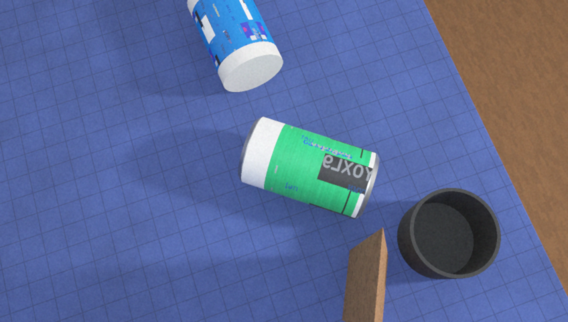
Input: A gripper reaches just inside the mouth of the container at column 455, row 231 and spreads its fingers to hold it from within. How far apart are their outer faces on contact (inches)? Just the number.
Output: 3
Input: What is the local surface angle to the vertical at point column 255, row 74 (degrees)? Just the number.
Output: 0
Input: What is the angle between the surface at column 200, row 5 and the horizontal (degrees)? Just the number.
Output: 43
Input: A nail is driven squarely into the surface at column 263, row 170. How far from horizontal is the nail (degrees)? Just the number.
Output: 47
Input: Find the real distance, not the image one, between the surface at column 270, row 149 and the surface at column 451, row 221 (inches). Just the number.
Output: 8
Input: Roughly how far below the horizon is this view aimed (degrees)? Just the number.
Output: 75
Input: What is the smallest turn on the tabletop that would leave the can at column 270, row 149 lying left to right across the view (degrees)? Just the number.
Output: 19
